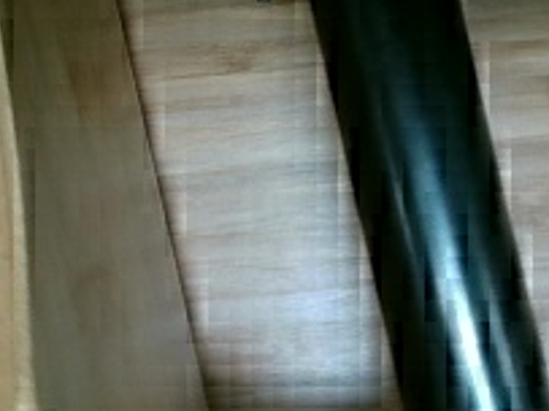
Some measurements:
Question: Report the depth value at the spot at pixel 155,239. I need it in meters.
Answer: It's roughly 0.180 m from the lens.

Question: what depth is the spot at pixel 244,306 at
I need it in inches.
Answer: Somewhere near 7.7 in.

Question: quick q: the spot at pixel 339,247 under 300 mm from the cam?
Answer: Yep.

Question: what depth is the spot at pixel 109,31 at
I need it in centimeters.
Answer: 17.6 cm.

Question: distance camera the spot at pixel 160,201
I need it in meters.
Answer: Somewhere near 0.191 m.

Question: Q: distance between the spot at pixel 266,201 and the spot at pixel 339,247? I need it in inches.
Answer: Around 0.8 in, point to point.

